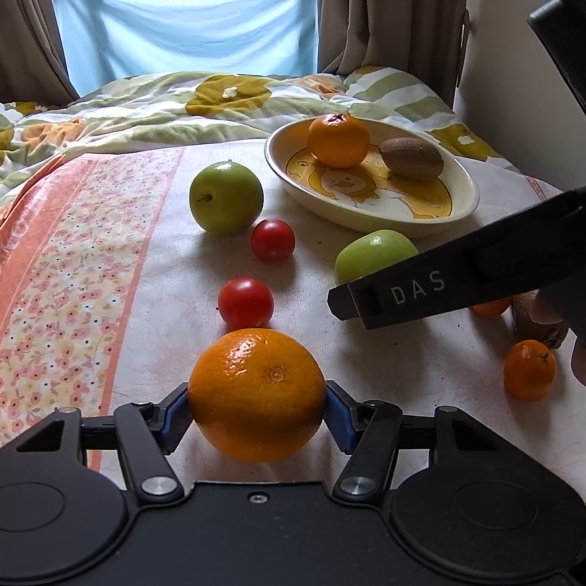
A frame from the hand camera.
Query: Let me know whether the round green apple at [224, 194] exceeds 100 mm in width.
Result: No
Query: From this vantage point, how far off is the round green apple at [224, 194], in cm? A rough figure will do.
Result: The camera is 22 cm from the round green apple at [224, 194].
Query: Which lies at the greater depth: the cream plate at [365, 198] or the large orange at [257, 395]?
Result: the cream plate
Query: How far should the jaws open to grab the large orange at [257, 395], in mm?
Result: I'd put it at 51 mm.
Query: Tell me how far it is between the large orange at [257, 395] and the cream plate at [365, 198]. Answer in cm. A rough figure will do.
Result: About 22 cm apart.
